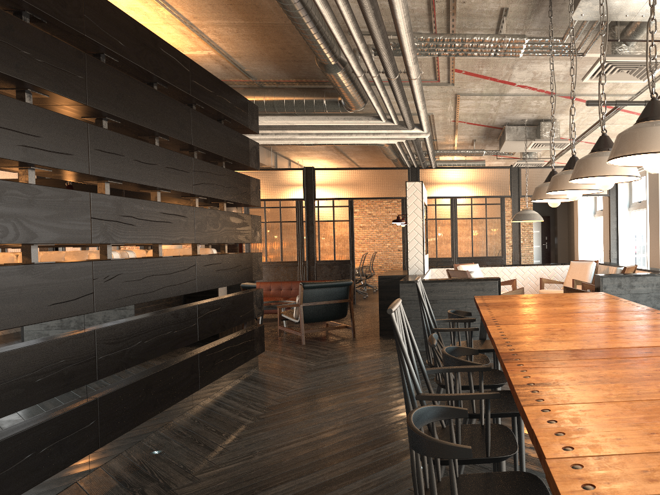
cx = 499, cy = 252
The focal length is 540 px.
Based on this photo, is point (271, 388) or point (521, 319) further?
point (271, 388)

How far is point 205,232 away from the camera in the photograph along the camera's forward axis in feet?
14.5

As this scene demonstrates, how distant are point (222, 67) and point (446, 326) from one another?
3627mm

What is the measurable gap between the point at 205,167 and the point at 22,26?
1928 millimetres

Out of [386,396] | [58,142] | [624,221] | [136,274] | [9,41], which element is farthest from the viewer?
[624,221]

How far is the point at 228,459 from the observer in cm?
318

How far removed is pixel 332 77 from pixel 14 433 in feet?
11.2

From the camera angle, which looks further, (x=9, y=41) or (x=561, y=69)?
(x=561, y=69)

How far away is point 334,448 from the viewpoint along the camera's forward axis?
3324mm

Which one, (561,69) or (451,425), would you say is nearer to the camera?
(451,425)

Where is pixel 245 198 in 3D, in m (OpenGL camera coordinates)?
(-2.51, 0.54, -5.29)

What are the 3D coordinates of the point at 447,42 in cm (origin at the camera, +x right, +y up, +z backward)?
(-43, 170, -432)

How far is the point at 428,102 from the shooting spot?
7.01 m

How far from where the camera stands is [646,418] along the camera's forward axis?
1400mm

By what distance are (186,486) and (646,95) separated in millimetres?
6292

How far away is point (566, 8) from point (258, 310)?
4160mm

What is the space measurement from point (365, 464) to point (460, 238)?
8.58 metres

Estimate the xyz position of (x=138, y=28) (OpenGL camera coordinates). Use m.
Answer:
(-2.37, 1.47, -3.51)

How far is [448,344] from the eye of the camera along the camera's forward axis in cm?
628

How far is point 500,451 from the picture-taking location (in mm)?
2035

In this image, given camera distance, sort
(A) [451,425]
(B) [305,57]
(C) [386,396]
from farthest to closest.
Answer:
(B) [305,57]
(C) [386,396]
(A) [451,425]

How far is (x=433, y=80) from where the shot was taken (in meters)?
6.05

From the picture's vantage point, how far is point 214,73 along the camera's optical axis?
223 inches
